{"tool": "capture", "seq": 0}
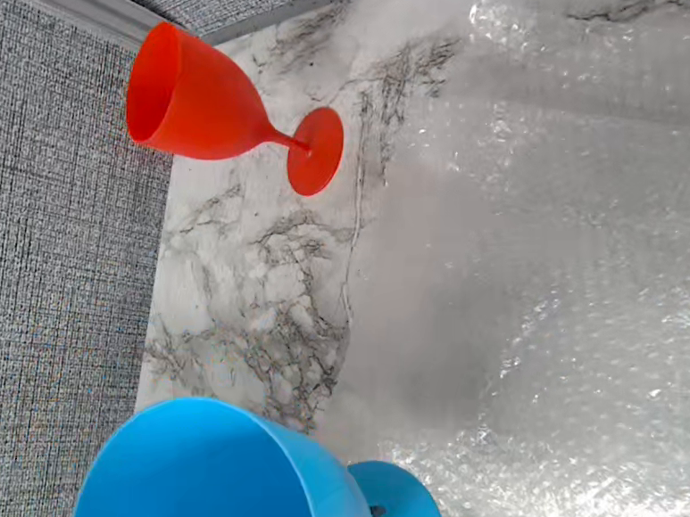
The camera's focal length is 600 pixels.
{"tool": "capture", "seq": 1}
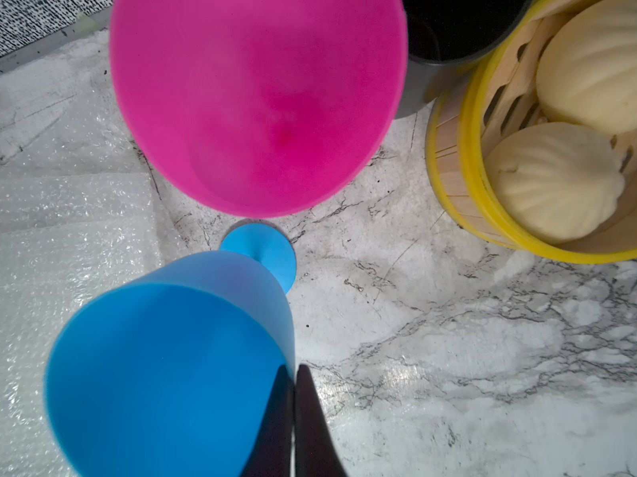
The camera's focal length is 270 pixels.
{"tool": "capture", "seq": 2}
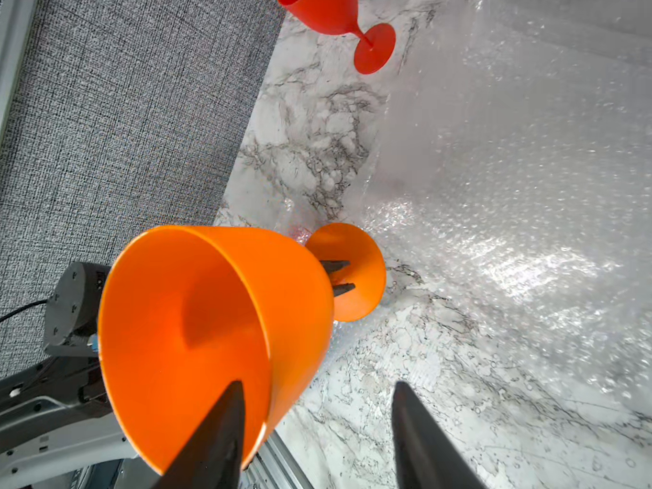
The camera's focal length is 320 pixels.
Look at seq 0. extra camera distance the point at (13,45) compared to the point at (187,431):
20.2 in
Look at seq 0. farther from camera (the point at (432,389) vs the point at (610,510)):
the point at (432,389)
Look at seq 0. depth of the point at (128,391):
31.7 in
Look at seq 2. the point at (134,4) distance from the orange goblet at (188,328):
25.0 in
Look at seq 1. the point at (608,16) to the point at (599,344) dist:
9.5 in
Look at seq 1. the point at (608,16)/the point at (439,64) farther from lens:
the point at (608,16)
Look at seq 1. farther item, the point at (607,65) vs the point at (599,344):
the point at (599,344)
